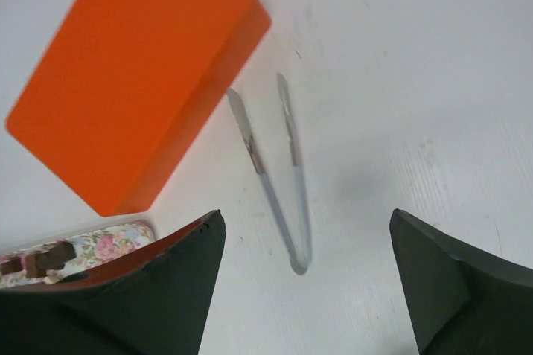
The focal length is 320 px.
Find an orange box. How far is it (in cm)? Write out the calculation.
Pixel: (129, 94)
Endpoints: (59, 27), (204, 123)
Size in pixels = sqrt((204 - 59)**2 + (123 - 27)**2) = 174 px
True size ~ 21.2 cm
Distance = focal length * true size / size in pixels = 320 * 21.2 / 174 = 39.0 cm
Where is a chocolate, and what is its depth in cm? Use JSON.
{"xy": [40, 259], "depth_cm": 47.0}
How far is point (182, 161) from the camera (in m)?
0.439
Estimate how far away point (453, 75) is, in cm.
37.2
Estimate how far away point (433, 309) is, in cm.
10.0
